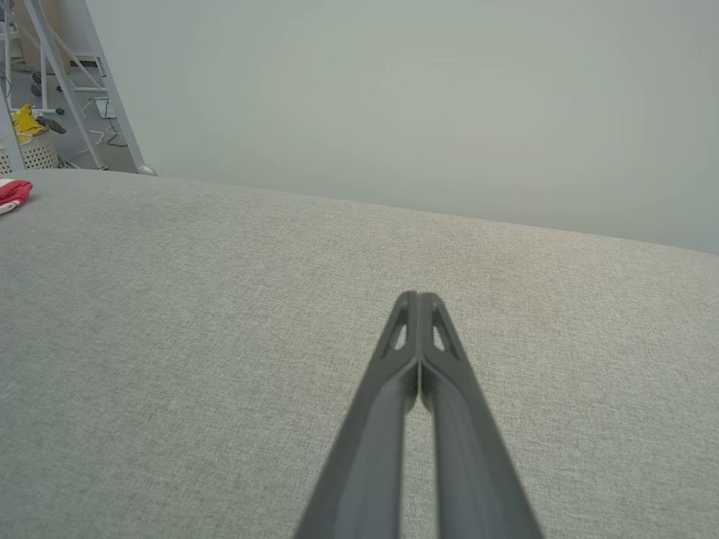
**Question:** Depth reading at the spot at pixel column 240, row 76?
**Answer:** 63.8 centimeters.

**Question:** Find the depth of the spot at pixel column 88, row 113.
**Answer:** 194.5 centimeters.

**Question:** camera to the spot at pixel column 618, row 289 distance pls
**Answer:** 31.8 centimeters.

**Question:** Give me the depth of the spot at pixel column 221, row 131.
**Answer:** 71.8 centimeters.

